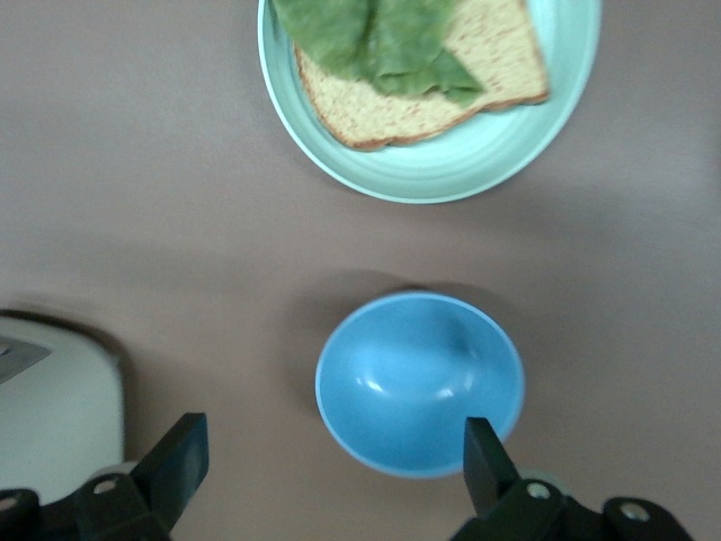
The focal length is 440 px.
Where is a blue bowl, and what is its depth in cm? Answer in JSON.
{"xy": [417, 363], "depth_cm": 33.0}
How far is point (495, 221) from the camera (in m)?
0.308
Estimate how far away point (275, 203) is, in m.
0.312
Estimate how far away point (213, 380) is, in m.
0.352
